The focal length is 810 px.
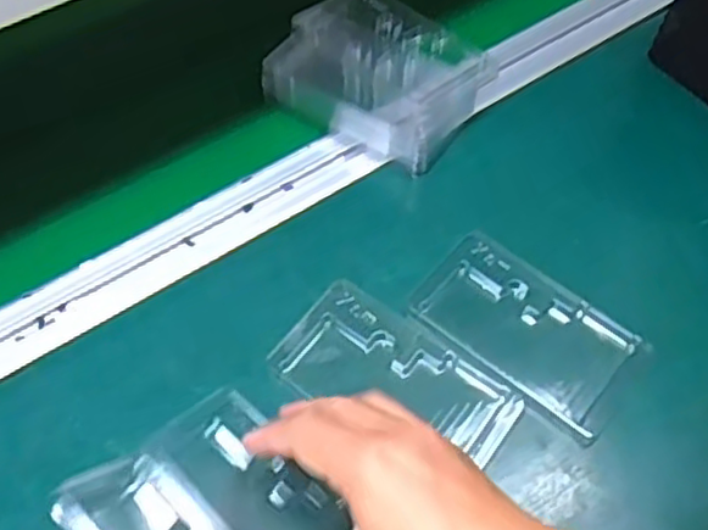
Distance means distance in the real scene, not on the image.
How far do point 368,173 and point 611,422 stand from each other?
0.706 feet

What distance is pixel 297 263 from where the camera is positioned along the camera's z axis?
0.485 metres

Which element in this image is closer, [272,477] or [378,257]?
[272,477]

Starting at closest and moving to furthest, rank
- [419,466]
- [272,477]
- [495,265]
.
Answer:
[419,466] → [272,477] → [495,265]

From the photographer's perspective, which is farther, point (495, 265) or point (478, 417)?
point (495, 265)

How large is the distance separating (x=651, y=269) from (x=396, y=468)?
24.4 centimetres

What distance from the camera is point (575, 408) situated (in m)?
0.445

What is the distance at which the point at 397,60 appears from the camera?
0.549 m

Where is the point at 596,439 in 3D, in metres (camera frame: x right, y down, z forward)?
(0.129, 0.093, 0.432)

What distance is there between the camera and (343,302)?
1.511ft

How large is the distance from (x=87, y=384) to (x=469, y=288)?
223 millimetres

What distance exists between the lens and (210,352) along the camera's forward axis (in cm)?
44.3

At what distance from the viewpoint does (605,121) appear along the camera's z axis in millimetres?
564

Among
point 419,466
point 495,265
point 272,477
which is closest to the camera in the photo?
point 419,466

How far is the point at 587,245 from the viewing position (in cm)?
50.0

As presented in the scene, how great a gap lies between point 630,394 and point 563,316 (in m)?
0.058

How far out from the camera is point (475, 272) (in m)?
0.482

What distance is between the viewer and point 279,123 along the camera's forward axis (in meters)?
0.553

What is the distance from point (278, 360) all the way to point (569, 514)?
0.171 m

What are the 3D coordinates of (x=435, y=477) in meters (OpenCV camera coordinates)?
(0.032, 0.084, 0.319)

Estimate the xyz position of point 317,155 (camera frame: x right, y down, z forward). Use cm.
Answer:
(-2.4, -7.3, 53.9)

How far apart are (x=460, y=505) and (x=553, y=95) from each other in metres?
0.349
